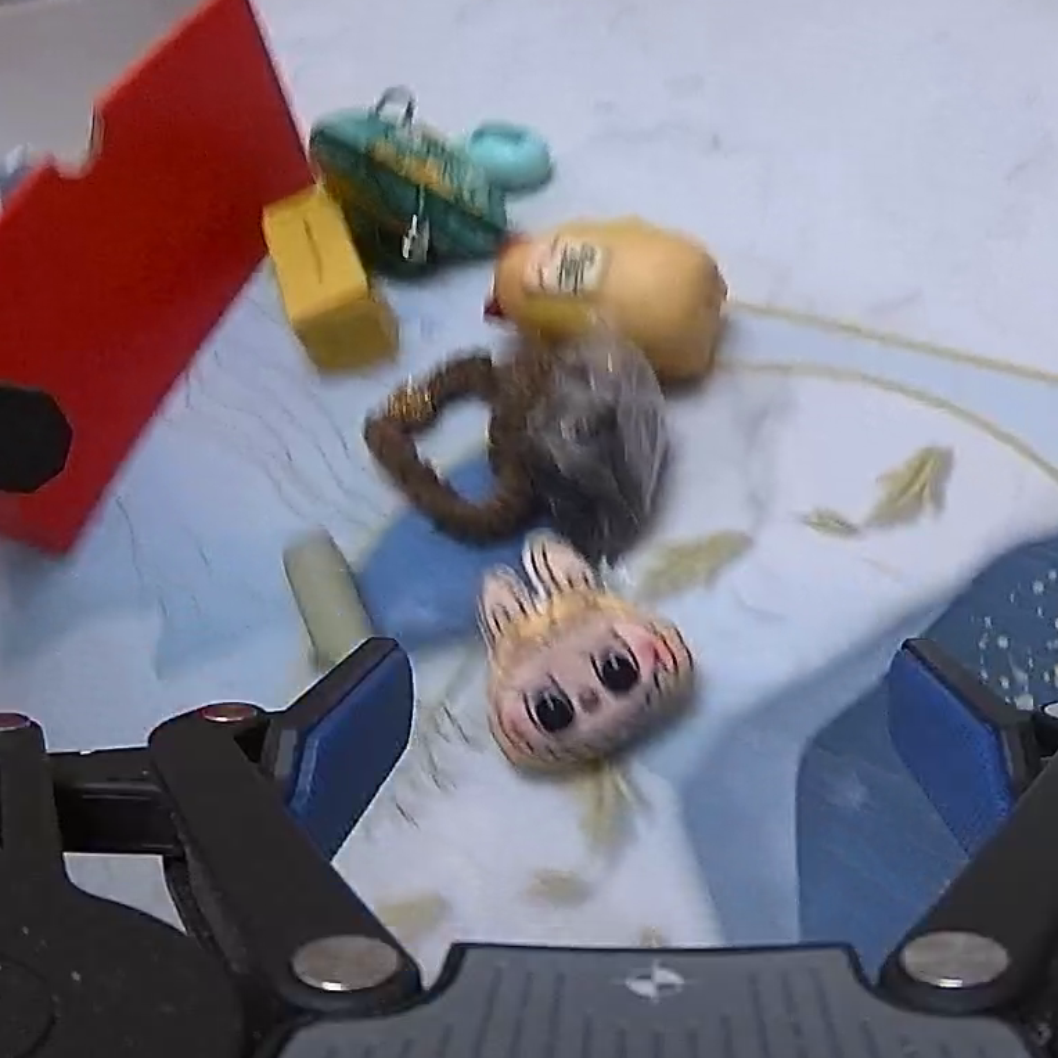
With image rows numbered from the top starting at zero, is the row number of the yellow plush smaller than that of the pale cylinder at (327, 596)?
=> yes
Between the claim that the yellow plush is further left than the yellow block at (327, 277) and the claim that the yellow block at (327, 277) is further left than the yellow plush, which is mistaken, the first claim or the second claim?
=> the first claim
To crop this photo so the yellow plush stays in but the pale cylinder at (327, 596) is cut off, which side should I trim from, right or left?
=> left
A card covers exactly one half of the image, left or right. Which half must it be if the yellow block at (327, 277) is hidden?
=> left
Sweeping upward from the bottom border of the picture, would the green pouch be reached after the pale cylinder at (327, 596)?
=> yes
